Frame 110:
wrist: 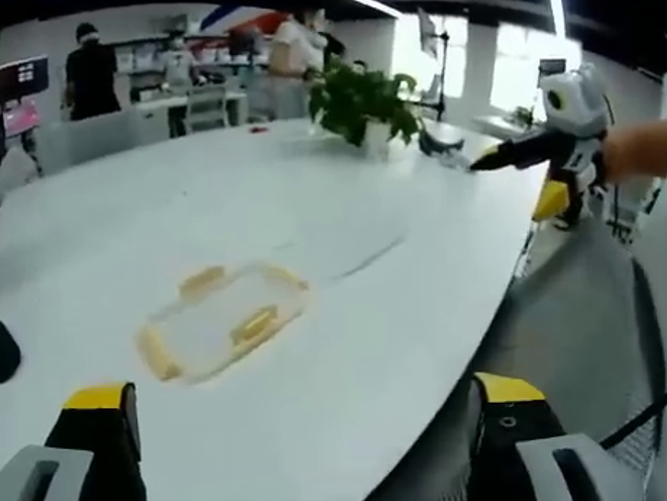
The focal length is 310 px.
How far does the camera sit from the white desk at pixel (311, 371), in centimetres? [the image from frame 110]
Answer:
27.6 cm
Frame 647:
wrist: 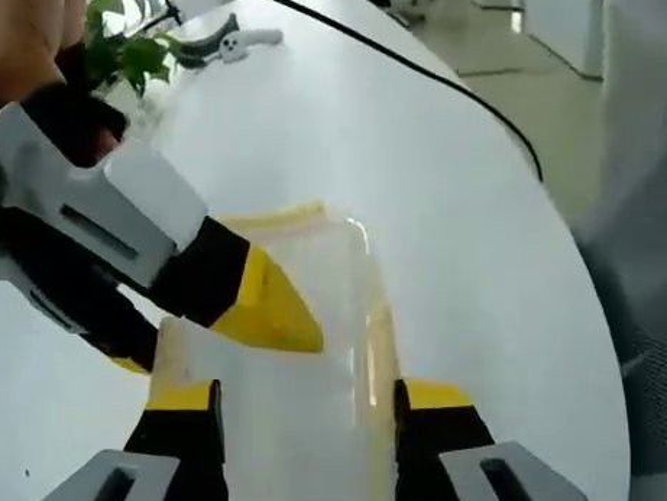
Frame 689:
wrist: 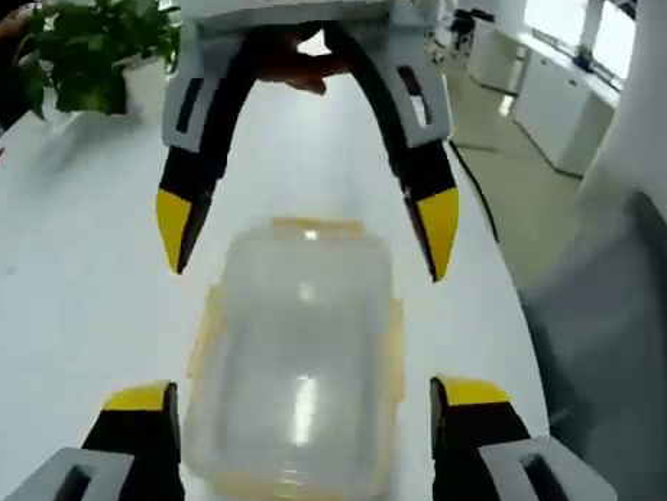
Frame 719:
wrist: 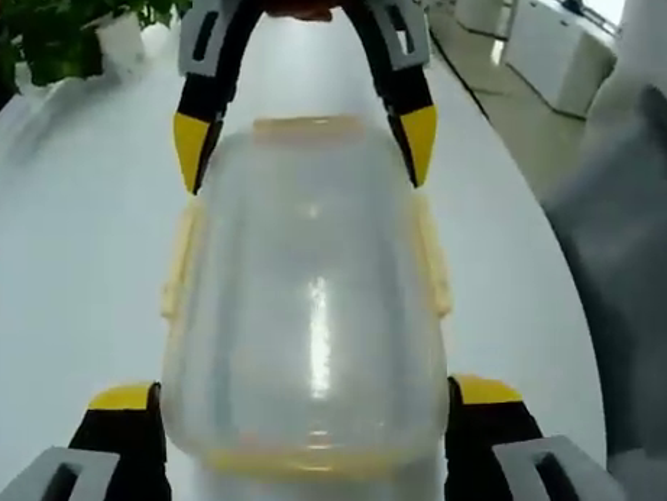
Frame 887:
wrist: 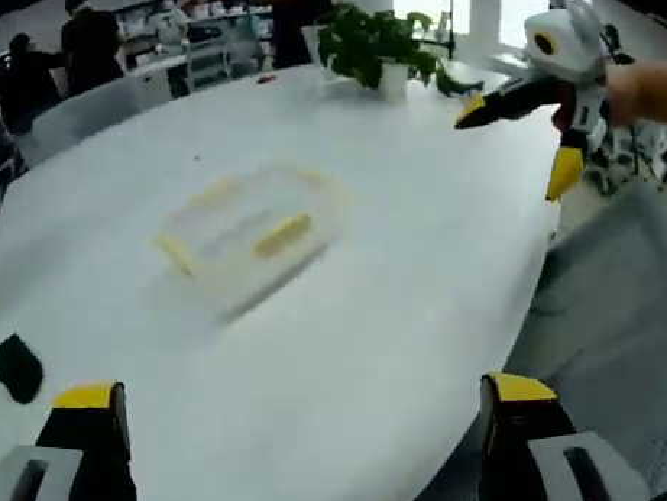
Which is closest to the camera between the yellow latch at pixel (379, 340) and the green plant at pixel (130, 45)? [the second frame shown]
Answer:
the yellow latch
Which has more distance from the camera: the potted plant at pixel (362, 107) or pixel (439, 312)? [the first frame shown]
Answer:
the potted plant at pixel (362, 107)
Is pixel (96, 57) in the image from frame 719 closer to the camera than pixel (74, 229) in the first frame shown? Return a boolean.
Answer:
true
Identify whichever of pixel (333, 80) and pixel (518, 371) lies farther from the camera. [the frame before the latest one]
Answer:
pixel (333, 80)
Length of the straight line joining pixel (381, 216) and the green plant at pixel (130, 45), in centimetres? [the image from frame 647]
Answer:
48.9 cm
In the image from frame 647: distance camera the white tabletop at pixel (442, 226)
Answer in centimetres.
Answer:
22.3 cm
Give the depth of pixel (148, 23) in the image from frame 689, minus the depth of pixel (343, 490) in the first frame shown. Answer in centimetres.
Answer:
14.5 cm
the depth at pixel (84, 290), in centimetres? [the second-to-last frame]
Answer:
18.5 cm
